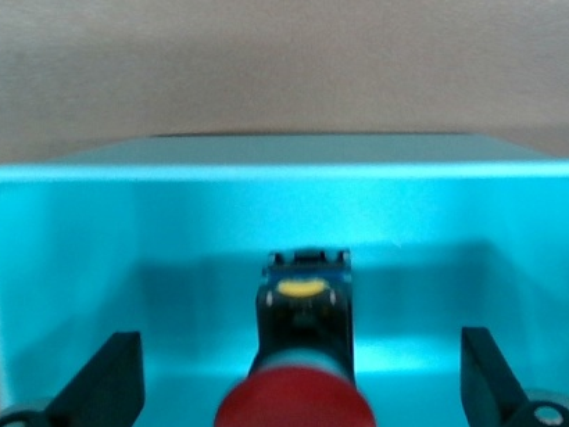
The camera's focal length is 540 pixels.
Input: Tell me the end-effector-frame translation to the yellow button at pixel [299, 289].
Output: 0.0 inches left; 0.9 inches up; 0.5 inches back
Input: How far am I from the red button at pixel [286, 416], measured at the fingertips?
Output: 1.8 inches
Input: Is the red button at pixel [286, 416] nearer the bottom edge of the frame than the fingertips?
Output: yes
